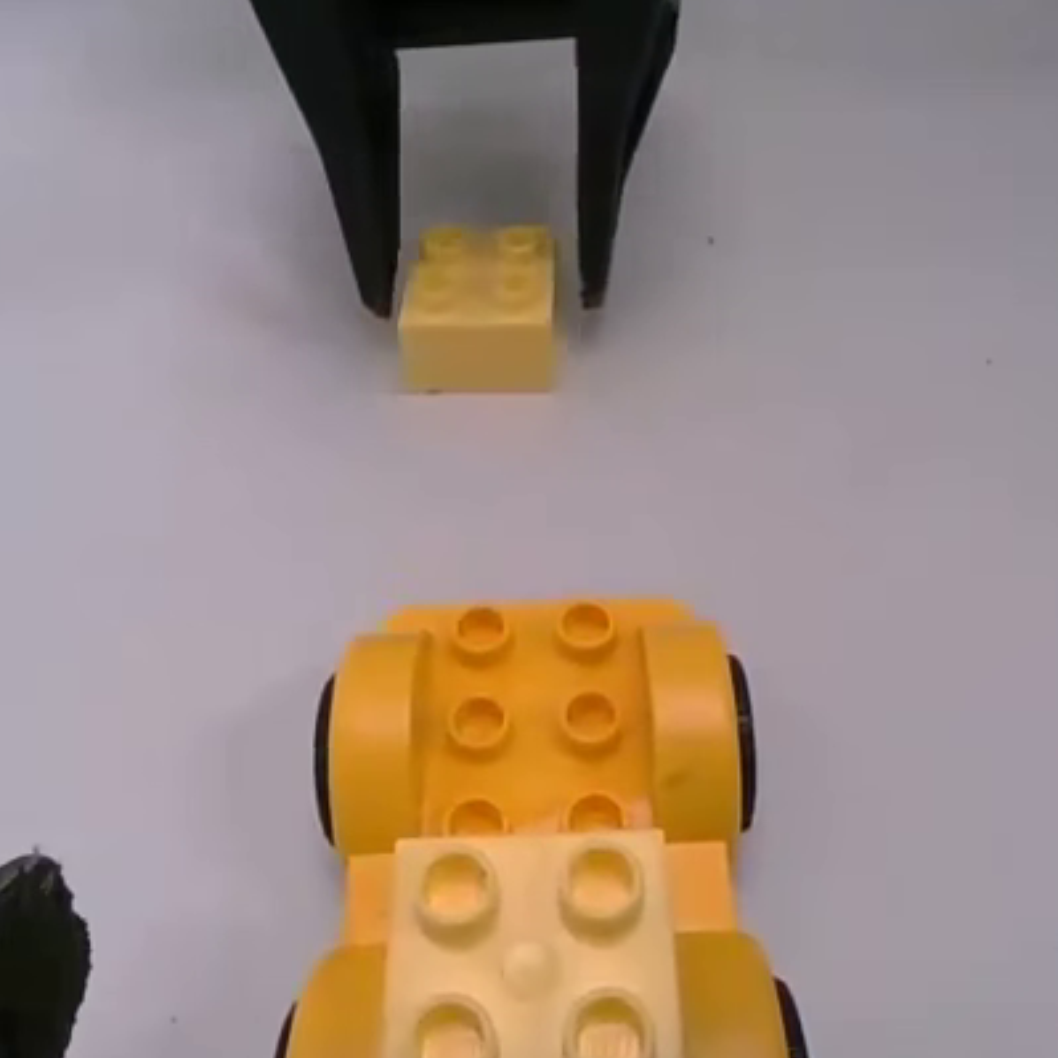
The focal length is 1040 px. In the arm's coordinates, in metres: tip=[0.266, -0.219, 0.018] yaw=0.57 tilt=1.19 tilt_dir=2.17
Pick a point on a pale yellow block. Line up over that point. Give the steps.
Pale yellow block: at (526, 1014)
Spot straight below the gripper: (590, 995)
Offset right in the picture ≈ -0.007 m
Offset up in the picture ≈ -0.002 m
Picture right, in the arm's axes = (cos(yaw), sin(yaw)) = (cos(0.57), sin(0.57)) = (0.842, 0.540)
Picture up, in the arm's axes = (-sin(yaw), cos(yaw)) = (-0.540, 0.842)
Move = offset right · picture right + offset up · picture up = -0.007 · (0.842, 0.540) + (-0.002) · (-0.540, 0.842) = (-0.005, -0.005) m
Target = tip + move = (0.266, -0.219) + (-0.005, -0.005) = (0.261, -0.224) m
Length of the move = √((-0.005)² + (-0.005)²) = 0.007 m
Lined up before moving (within 0.02 m)? 0.007 < 0.02, so yes
